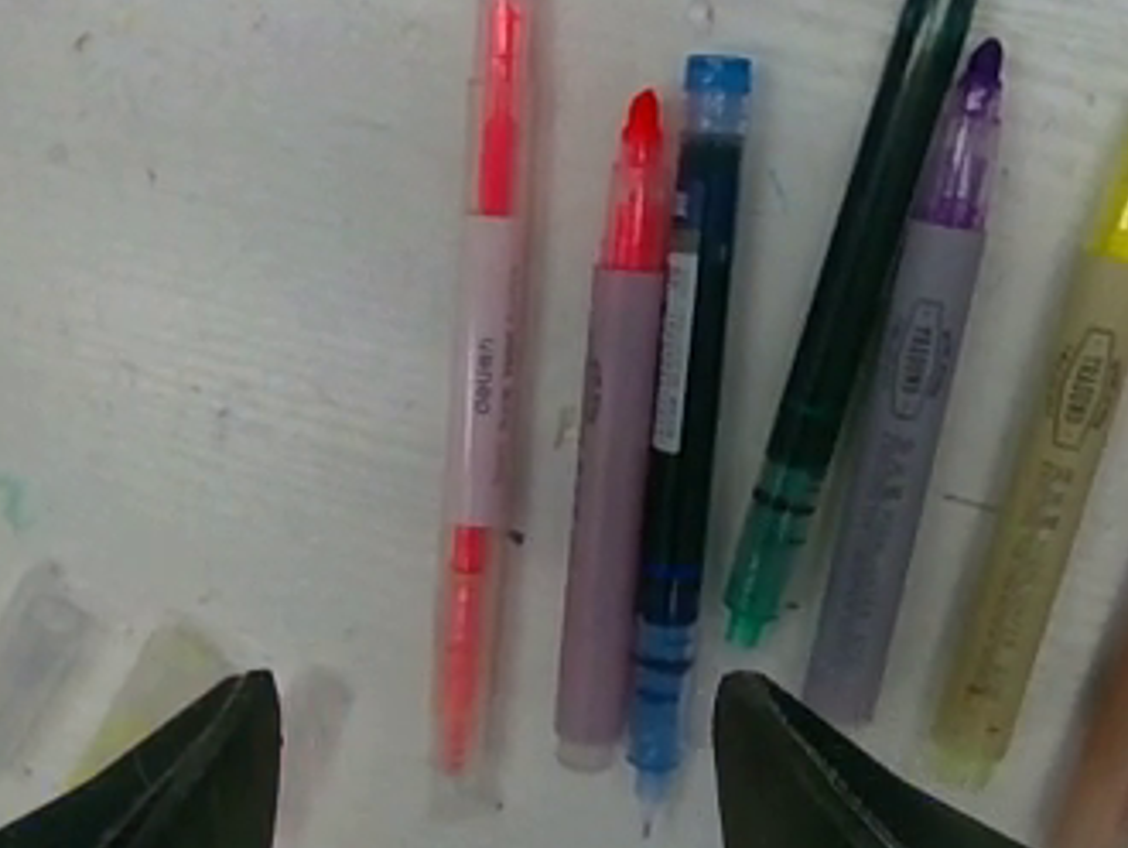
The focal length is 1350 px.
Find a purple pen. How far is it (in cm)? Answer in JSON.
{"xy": [627, 282], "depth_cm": 19.5}
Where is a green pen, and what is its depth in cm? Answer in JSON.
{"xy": [1112, 282], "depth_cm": 18.1}
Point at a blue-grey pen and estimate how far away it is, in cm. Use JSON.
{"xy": [945, 234], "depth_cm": 18.3}
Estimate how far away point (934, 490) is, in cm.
20.1
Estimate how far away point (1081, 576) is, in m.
0.20
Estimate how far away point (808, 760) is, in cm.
11.0
